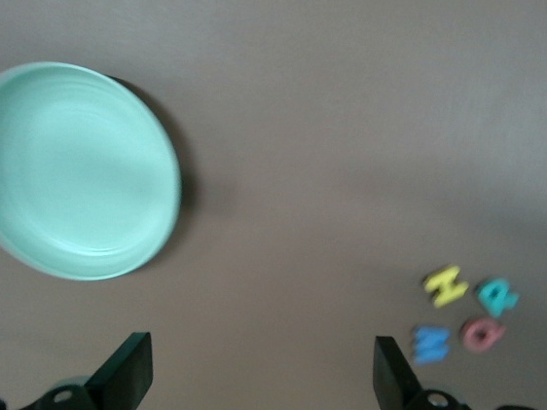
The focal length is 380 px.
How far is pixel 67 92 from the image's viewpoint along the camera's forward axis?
34.5cm

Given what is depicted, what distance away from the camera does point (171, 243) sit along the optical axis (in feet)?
1.255

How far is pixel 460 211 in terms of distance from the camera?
35.1 cm

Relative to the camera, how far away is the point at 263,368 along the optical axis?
1.359 feet

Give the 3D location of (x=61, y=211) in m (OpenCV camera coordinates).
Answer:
(-0.209, 0.007, 0.378)

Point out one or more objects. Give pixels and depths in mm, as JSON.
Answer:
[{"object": "mint plate", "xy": [69, 168], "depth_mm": 367}]

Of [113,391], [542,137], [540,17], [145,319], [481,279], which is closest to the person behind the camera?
[113,391]

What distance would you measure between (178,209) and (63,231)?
12.0 centimetres

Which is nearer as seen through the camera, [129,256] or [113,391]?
[113,391]

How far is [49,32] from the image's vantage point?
0.340 meters

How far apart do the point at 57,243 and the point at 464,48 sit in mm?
422

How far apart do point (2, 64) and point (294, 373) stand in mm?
417

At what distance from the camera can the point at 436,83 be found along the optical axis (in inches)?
12.71

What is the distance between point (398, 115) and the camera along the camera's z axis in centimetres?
33.2

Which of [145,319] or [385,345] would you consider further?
[145,319]

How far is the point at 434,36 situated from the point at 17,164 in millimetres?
398

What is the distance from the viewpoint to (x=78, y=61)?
34.4 cm

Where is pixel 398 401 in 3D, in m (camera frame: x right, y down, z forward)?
(0.039, 0.061, 0.113)
